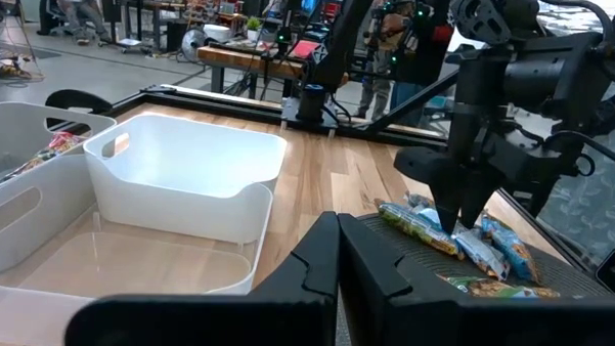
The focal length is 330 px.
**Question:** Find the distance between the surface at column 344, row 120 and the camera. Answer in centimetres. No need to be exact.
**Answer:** 73cm.

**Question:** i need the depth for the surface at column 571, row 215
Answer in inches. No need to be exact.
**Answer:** 53in.

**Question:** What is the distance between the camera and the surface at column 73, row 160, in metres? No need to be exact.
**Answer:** 0.31m.

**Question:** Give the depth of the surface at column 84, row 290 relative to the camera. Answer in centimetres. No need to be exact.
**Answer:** 27cm.

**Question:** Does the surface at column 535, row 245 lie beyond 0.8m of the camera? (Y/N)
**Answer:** N.

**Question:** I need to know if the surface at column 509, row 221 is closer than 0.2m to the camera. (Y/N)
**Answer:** N.

